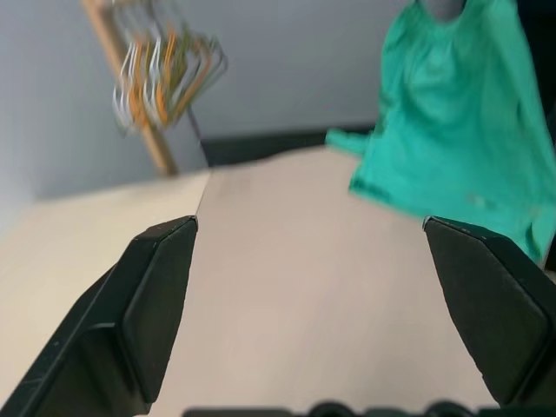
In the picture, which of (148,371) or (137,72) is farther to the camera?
(137,72)

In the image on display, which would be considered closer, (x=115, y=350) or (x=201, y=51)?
(x=115, y=350)

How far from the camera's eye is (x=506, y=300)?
68 millimetres

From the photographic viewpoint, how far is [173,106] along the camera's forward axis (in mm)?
529

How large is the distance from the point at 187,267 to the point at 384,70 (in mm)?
573

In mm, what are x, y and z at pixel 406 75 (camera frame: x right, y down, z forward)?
(197, -203, 514)

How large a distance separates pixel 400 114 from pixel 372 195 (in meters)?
0.154

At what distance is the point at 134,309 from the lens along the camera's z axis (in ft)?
0.205

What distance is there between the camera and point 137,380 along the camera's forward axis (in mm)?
66

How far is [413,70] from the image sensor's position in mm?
501

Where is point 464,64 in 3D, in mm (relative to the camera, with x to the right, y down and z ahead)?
(247, -190, 444)

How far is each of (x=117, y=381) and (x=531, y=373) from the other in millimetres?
78

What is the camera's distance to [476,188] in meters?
0.414

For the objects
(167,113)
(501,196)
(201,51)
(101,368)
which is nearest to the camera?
(101,368)

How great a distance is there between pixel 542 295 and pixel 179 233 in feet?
0.256

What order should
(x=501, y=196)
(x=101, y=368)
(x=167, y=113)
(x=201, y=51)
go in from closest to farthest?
1. (x=101, y=368)
2. (x=501, y=196)
3. (x=167, y=113)
4. (x=201, y=51)

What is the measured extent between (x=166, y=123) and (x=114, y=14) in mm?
207

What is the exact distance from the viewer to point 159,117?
513mm

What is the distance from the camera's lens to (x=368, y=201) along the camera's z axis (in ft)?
1.492

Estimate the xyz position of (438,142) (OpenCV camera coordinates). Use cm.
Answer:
(22.5, -9.3, 47.3)

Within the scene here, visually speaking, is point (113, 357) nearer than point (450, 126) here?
Yes

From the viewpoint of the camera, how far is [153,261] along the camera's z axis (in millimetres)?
71

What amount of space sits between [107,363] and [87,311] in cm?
1.0
